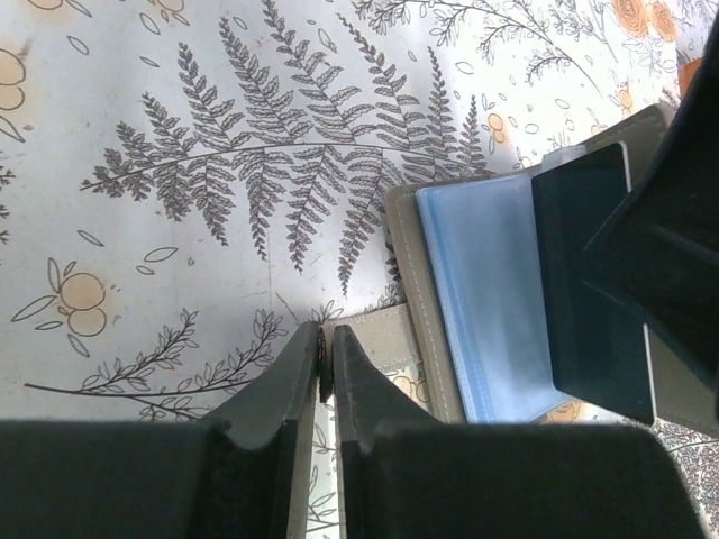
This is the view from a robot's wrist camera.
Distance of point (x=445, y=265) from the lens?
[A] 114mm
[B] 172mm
B

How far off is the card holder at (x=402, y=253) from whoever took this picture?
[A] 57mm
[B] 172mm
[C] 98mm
B

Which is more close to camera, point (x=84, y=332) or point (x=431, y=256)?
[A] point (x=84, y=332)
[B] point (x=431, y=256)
A

